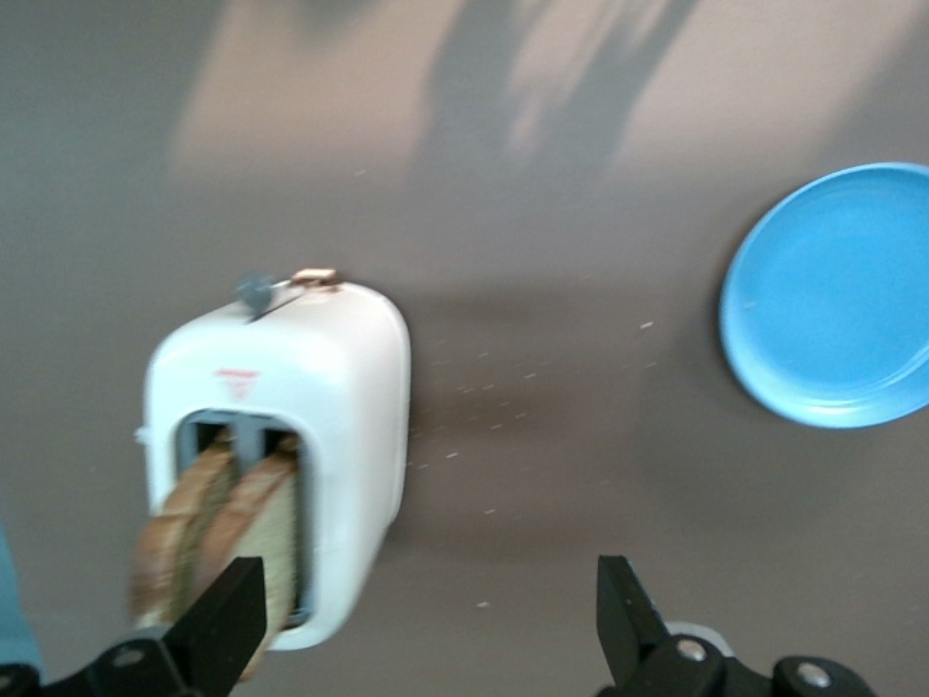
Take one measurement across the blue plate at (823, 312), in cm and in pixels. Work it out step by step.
Physical size ≈ 19.1 cm
Edges: (824, 177), (824, 426)
Apparent size = 426 - 177 = 249 px
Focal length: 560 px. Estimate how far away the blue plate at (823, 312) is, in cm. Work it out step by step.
Depth = focal length × physical size / apparent size = 560 × 19.1 / 249 = 43.0 cm
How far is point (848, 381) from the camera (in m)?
0.45
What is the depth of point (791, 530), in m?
0.49
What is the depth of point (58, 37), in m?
0.42
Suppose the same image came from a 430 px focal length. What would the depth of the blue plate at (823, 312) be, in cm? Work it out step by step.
Depth = focal length × physical size / apparent size = 430 × 19.1 / 249 = 33.0 cm
